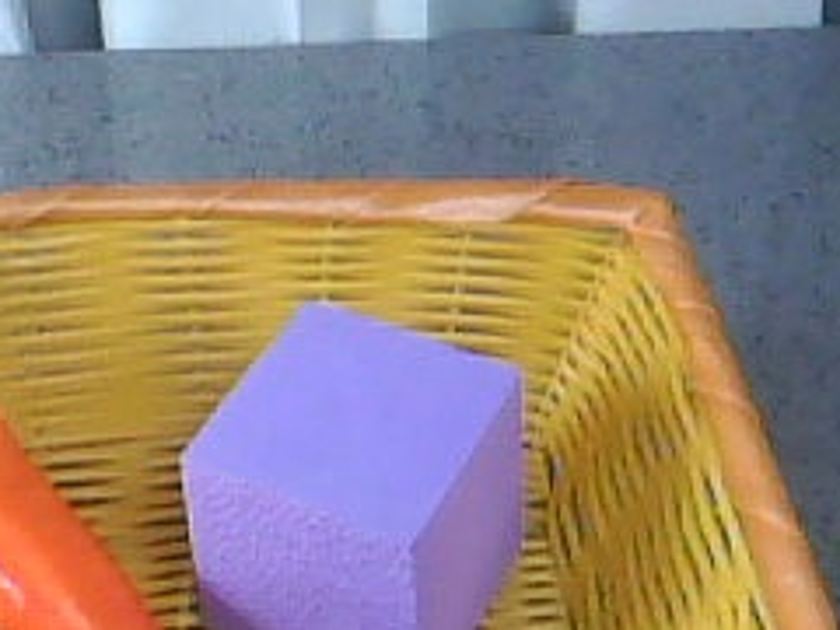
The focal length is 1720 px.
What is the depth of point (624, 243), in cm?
47.2
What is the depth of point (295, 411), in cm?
40.4
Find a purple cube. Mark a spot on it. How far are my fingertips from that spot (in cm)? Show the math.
Where the fingertips would meet: pixel (337, 572), depth ~ 11.7 cm
Purple cube: pixel (355, 474), depth ~ 38.8 cm
Ahead = object depth - fingertip depth = 38.8 - 11.7 = 27.1 cm
Right of the fingertips ~ 1.1 cm
Down from the fingertips ~ 5.2 cm
Distance = sqrt(ahead**2 + right**2 + down**2) = sqrt(27.1**2 + 1.1**2 + 5.2**2) = 27.6 cm
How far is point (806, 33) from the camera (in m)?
0.666
